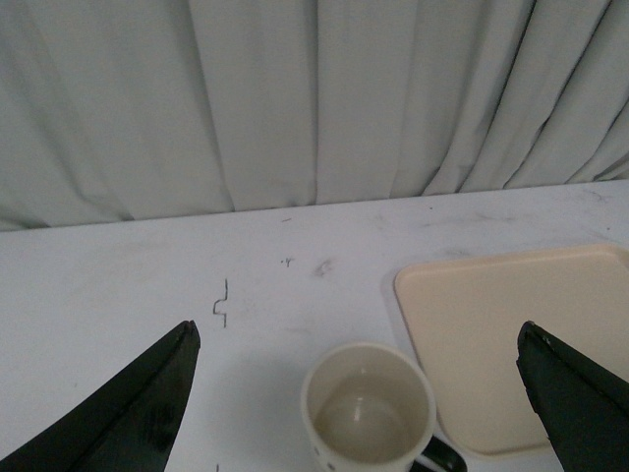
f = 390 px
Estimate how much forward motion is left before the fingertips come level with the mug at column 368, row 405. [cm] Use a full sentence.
The along-axis distance from the fingertips to the mug at column 368, row 405 works out to 15.8 cm.
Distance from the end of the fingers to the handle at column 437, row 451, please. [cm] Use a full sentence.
The separation between the fingertips and the handle at column 437, row 451 measures 21.4 cm.
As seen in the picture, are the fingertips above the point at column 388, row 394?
Yes.
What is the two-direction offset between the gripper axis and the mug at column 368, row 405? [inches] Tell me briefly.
You'd move 1.6 in to the right and 9.5 in down.
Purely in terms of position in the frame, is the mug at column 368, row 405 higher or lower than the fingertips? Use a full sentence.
The mug at column 368, row 405 is lower in the frame.
